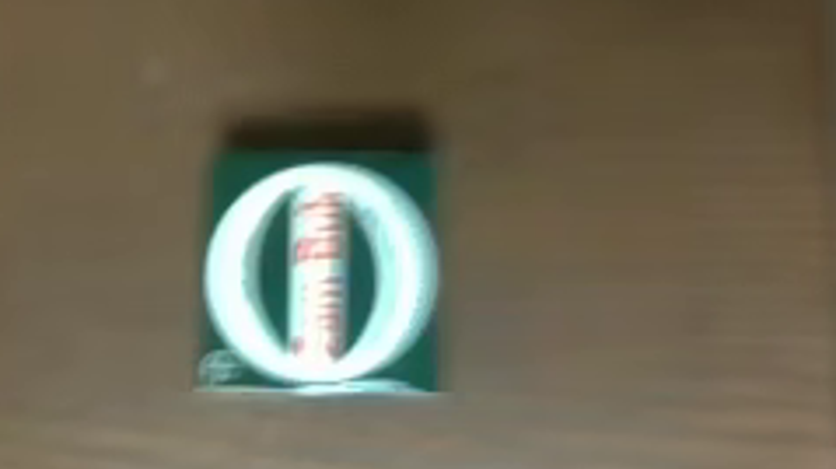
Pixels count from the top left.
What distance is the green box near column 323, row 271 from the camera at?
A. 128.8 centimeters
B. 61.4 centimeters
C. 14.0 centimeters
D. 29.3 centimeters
D
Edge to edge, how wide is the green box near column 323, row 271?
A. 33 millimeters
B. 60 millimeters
B
